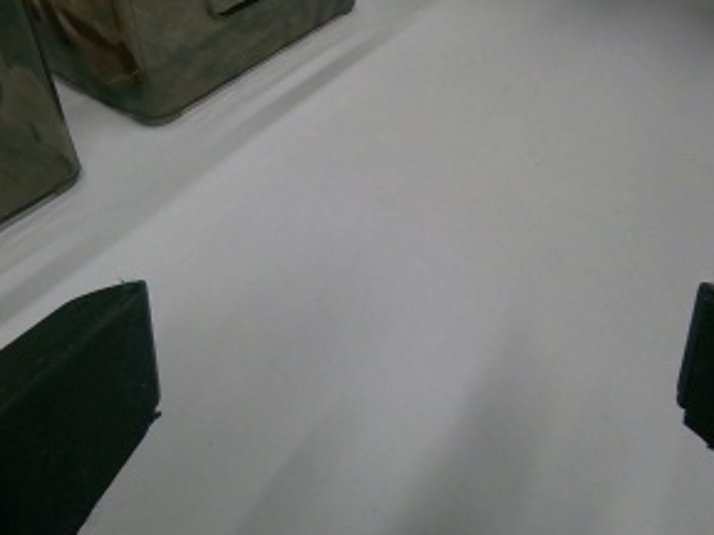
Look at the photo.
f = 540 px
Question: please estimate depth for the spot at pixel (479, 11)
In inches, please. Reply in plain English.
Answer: From the viewpoint of this photo, the spot at pixel (479, 11) is 12.3 in away.

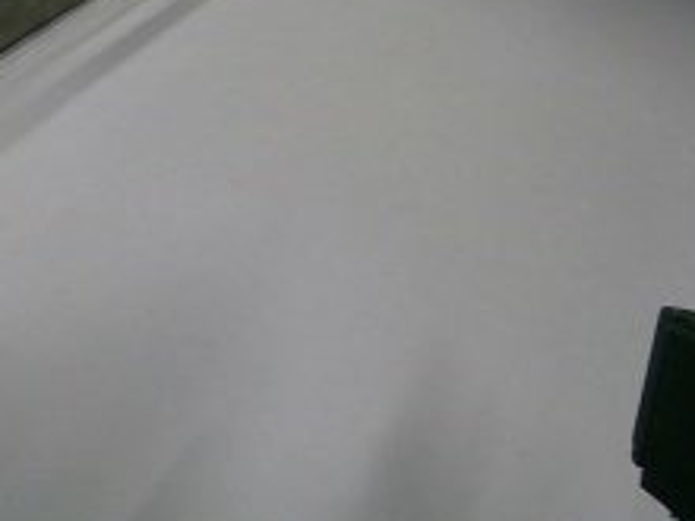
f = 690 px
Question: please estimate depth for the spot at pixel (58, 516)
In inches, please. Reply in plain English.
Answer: From the viewpoint of this photo, the spot at pixel (58, 516) is 4.8 in away.

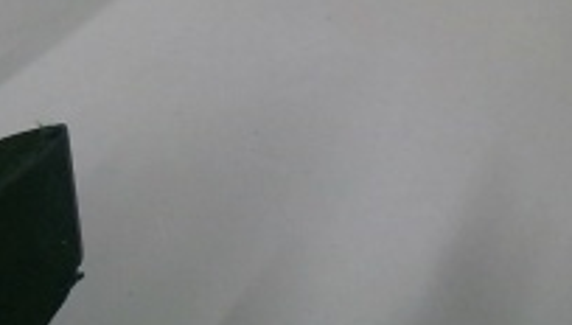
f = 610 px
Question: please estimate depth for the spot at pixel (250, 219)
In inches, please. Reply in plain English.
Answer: From the viewpoint of this photo, the spot at pixel (250, 219) is 6.0 in away.

